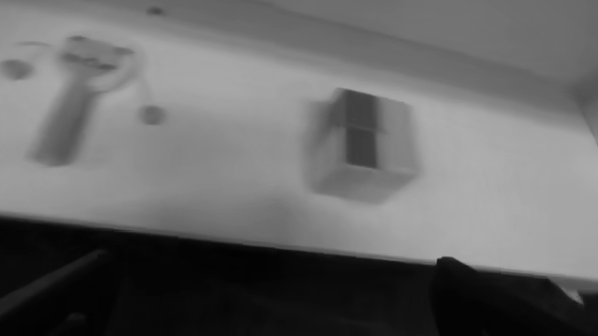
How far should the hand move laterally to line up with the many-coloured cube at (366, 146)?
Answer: Right: 5.0 cm.
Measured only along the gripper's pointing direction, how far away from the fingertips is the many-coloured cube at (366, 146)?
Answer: 9.4 cm.
